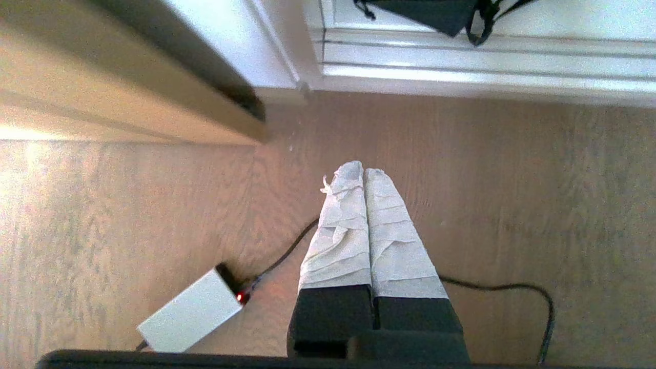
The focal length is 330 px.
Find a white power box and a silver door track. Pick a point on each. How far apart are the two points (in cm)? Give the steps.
White power box: at (189, 312), depth ~ 67.3 cm
Silver door track: at (461, 56), depth ~ 62.8 cm
Gap across the image ~ 73.7 cm
Depth gap = 67.3 - 62.8 = 4.5 cm
Straight-line distance = sqrt(gap across the image**2 + depth gap**2) = sqrt(73.7**2 + 4.5**2) = 73.8 cm
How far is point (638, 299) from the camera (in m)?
0.681
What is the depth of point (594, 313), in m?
0.684
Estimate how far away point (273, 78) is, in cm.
60.0
